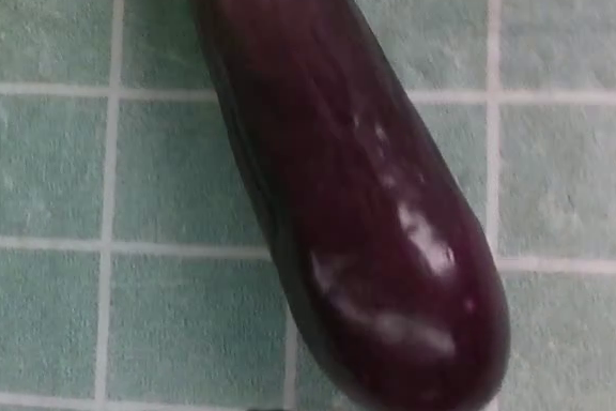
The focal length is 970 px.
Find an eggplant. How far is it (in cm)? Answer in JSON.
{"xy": [389, 278], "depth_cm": 19.7}
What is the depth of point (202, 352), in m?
0.245
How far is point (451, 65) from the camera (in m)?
0.243
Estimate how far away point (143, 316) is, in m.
0.248
